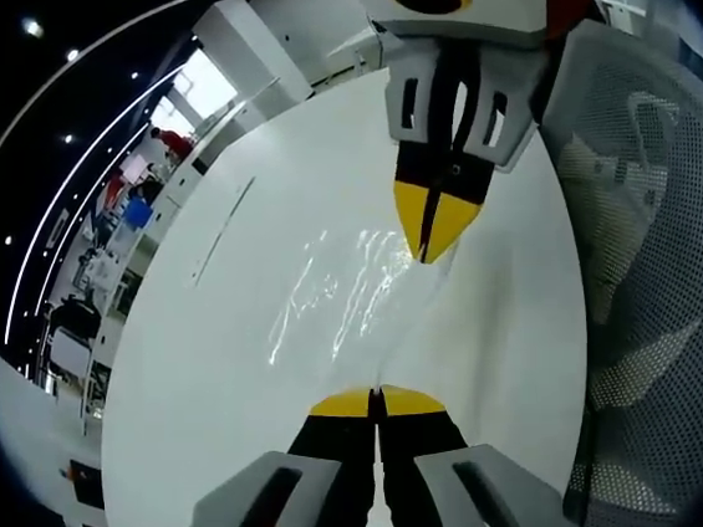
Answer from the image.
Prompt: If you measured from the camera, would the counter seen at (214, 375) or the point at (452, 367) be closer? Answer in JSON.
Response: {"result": "point at (452, 367)"}

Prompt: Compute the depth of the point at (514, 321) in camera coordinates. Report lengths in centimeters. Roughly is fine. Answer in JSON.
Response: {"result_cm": 16}

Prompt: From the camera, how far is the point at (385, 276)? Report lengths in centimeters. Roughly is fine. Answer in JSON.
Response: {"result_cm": 25}

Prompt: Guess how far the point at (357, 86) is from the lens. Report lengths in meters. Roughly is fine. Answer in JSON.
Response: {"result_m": 0.64}

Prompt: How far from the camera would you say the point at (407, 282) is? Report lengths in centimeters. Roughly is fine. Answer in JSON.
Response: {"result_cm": 23}

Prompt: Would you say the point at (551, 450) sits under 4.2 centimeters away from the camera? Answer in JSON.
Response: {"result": false}

